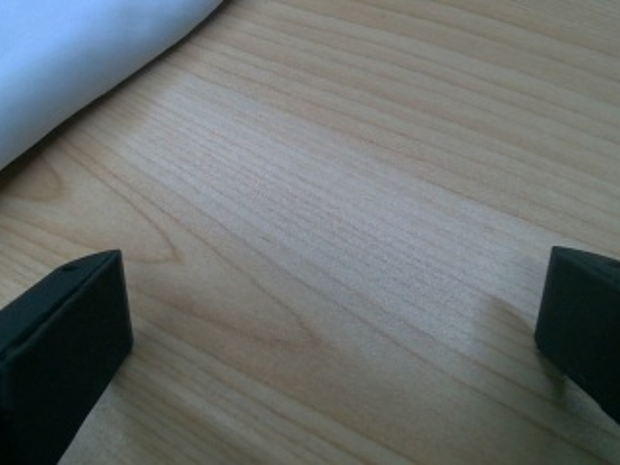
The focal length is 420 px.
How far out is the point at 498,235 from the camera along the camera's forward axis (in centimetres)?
10.9

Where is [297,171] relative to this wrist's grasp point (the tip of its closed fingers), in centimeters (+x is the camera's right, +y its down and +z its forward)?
(-0.7, -2.3, 0.4)

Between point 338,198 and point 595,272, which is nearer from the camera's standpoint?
point 595,272

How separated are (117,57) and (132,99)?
13 mm

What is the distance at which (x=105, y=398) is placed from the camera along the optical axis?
0.288 feet

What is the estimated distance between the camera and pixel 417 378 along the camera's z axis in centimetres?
9.2

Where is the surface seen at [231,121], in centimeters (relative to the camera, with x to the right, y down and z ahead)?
(-2.3, -3.3, 12.4)

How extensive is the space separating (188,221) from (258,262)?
2.2cm

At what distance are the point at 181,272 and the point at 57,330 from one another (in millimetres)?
43

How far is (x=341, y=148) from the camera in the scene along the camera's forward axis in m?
0.12

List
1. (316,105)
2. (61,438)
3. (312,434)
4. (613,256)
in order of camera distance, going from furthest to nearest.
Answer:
(316,105) > (613,256) > (312,434) > (61,438)

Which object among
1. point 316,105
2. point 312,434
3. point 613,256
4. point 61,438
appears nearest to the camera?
point 61,438

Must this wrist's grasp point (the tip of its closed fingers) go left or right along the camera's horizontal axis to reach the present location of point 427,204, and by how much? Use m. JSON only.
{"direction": "right", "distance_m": 0.027}

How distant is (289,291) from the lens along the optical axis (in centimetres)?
10.0

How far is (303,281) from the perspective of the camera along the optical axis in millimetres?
102

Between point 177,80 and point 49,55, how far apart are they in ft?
0.12

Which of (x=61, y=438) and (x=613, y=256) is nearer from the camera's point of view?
(x=61, y=438)

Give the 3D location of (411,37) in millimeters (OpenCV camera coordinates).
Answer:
(34, -66, 143)

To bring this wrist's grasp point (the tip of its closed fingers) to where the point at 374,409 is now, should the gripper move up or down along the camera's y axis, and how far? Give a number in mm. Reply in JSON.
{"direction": "down", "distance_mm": 31}

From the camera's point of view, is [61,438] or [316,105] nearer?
[61,438]

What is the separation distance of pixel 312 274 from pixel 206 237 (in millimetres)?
29

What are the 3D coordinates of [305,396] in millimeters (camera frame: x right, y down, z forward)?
(-1, 35, 90)

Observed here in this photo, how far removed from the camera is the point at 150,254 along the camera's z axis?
103mm

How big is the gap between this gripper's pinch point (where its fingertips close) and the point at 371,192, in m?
0.02

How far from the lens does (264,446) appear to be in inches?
3.34

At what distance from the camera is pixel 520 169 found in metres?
0.12

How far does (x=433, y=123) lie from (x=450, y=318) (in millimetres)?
59
